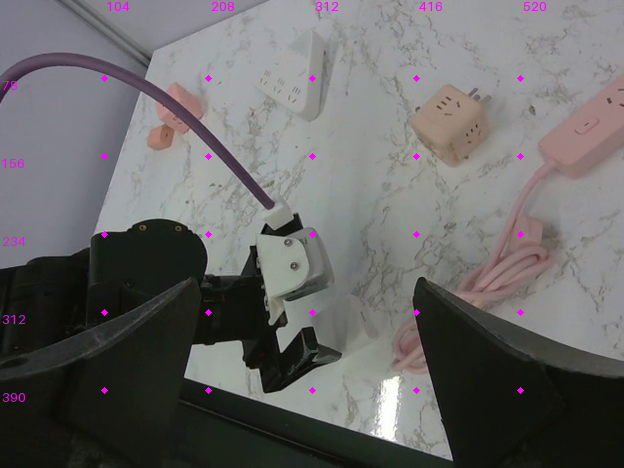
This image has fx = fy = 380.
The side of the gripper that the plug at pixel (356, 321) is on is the right.
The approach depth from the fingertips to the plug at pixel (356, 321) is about 0.123 m.
